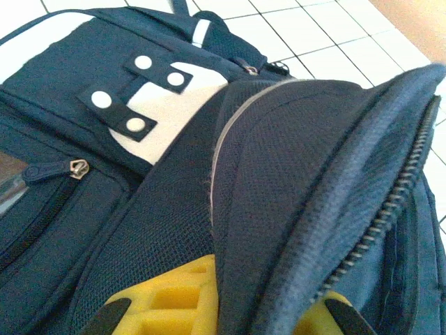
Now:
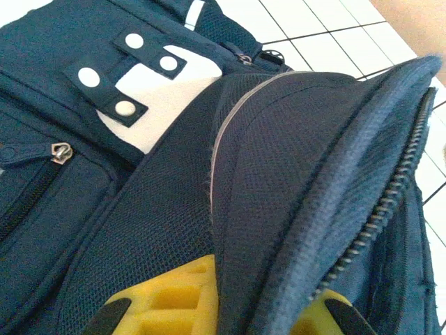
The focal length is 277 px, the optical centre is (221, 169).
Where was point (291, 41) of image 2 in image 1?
[298, 57]
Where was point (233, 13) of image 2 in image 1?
[240, 35]
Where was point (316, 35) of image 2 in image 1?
[324, 49]
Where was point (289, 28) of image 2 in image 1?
[296, 45]
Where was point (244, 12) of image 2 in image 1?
[251, 33]
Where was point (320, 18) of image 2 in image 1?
[327, 31]
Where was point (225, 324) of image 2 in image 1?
on the gripper
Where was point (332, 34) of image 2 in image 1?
[339, 47]
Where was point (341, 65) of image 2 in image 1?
[350, 78]
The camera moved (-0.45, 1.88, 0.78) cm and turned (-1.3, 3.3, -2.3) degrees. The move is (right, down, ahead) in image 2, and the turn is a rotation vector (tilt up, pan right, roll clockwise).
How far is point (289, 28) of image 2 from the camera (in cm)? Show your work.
Match in image 1: (296, 45)
Lens distortion: small
Corrected for the turn = (296, 45) rotated by (1.3, -3.3, 2.3) degrees = (285, 42)
Parallax in y = 42 - 28 = 14 px
Pixels from centre = 42 - 169 = -127 px
Depth = (focal length * move down - pixels from centre * move ahead) / parallax = (277 * 1.88 - (-127) * 0.78) / 14 = (520.76 - (-99.06)) / 14 = 619.82 / 14 = 44.3 cm
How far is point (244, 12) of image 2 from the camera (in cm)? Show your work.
Match in image 1: (251, 33)
Lens distortion: small
Corrected for the turn = (251, 33) rotated by (1.3, -3.3, 2.3) degrees = (241, 27)
Parallax in y = 27 - 12 = 15 px
Pixels from centre = 27 - 169 = -142 px
Depth = (focal length * move down - pixels from centre * move ahead) / parallax = (277 * 1.88 - (-142) * 0.78) / 15 = (520.76 - (-110.76)) / 15 = 631.52 / 15 = 42.1 cm
